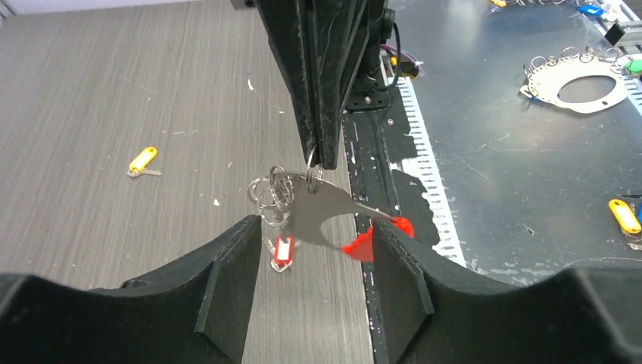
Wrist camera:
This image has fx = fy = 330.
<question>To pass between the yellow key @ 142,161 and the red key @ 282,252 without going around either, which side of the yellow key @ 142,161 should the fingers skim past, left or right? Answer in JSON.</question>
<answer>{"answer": "right"}</answer>
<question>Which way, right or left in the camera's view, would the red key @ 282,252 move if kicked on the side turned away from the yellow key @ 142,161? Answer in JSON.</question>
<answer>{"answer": "left"}</answer>
